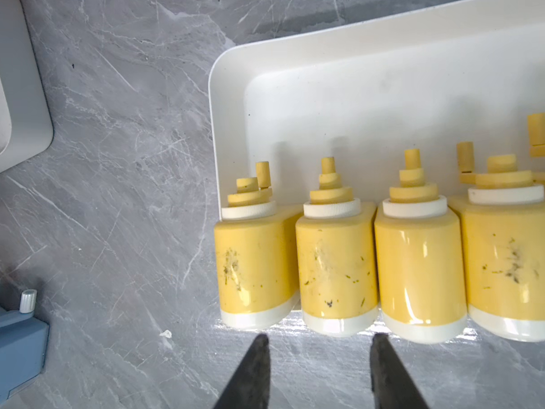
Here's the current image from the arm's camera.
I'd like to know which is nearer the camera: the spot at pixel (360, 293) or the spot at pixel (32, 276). The spot at pixel (360, 293) is closer.
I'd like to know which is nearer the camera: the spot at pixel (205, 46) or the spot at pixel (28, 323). The spot at pixel (205, 46) is closer.
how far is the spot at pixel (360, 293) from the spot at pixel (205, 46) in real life About 244 millimetres.
